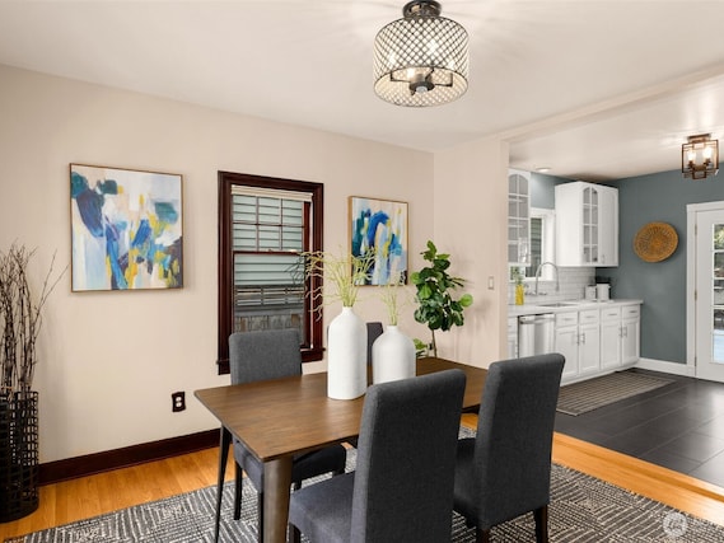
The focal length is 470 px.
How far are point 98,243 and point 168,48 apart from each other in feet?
4.19

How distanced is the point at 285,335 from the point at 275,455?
121 cm

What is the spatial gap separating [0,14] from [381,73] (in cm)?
180

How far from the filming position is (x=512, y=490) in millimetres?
1794

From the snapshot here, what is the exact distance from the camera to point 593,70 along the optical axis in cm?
270

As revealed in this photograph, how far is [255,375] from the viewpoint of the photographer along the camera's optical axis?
249cm

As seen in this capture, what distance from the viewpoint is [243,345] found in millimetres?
2475

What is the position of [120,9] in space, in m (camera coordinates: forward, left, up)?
(2.13, 1.09, 1.18)

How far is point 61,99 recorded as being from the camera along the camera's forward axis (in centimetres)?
290

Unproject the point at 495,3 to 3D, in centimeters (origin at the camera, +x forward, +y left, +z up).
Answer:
(203, -59, 118)

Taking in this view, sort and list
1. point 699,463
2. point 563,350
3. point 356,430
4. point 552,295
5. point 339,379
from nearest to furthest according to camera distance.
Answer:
point 356,430 < point 339,379 < point 699,463 < point 563,350 < point 552,295

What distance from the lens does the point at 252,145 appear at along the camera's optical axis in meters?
3.61

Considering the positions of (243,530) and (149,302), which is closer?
(243,530)

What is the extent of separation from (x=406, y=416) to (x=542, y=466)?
0.87 m

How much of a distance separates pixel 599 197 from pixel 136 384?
5689mm

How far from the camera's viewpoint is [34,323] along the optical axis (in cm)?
279

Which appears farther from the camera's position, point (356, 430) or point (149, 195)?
point (149, 195)

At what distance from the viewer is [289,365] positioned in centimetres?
260

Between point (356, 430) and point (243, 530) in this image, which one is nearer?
point (356, 430)

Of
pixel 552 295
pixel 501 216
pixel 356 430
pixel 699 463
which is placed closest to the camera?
pixel 356 430

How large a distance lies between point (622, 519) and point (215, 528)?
208 centimetres

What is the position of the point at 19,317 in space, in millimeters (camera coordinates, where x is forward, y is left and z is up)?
(2779, 2004, -268)

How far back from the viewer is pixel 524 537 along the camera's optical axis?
7.51 feet
